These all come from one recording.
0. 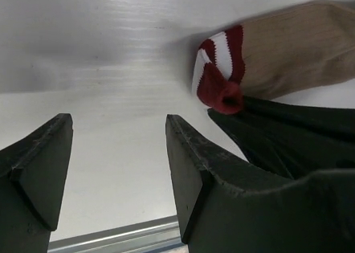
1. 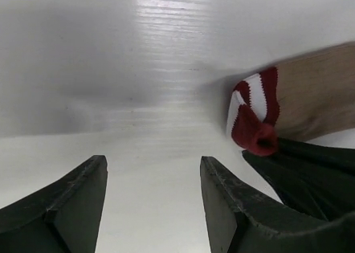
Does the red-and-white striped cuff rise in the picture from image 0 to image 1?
no
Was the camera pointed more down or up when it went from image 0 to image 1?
up
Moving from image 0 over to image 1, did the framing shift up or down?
up
